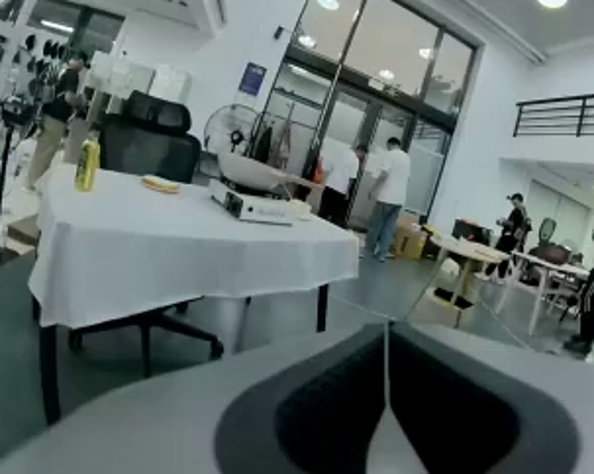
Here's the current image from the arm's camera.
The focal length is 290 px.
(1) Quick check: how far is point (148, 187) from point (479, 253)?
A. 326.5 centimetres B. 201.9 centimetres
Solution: B.
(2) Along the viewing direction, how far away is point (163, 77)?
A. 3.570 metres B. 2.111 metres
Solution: A.
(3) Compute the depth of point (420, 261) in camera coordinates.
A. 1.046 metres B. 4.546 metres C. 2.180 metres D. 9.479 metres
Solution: B.
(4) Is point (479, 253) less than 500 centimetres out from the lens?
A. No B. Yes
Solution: B.
